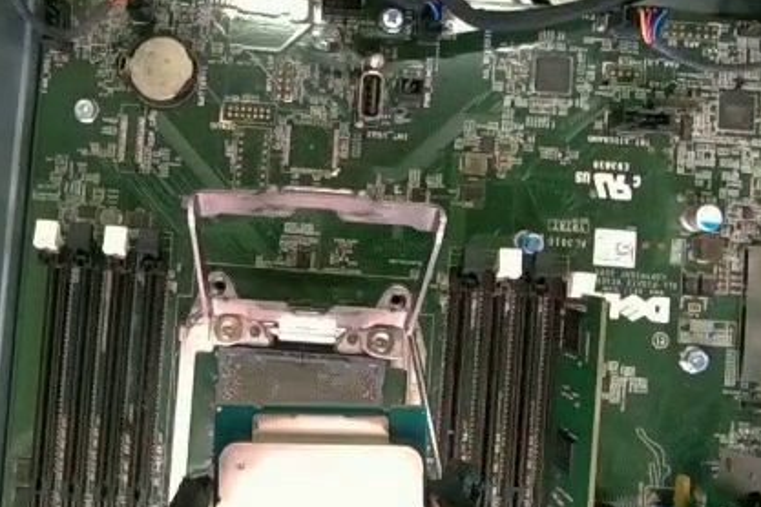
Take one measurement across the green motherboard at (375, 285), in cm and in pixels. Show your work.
Real size ≈ 22.7 cm
Endpoints: (21, 279), (747, 292)
Size in pixels = √((747 − 21)² + (292 − 279)²) = 726 px
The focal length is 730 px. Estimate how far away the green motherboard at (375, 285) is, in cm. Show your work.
Depth = focal length × real size ÷ size in pixels = 730 × 22.7 ÷ 726 = 22.8 cm
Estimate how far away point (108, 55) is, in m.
0.23
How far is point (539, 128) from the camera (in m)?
0.23
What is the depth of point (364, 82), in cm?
22.0
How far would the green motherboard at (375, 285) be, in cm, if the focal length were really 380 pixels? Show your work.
Depth = focal length × real size ÷ size in pixels = 380 × 22.7 ÷ 726 = 11.9 cm
